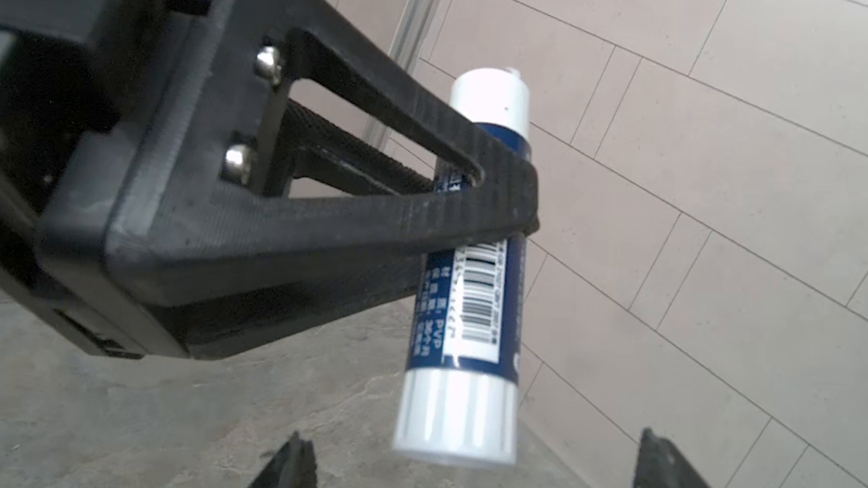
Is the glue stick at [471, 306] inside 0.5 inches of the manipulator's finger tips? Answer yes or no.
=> no
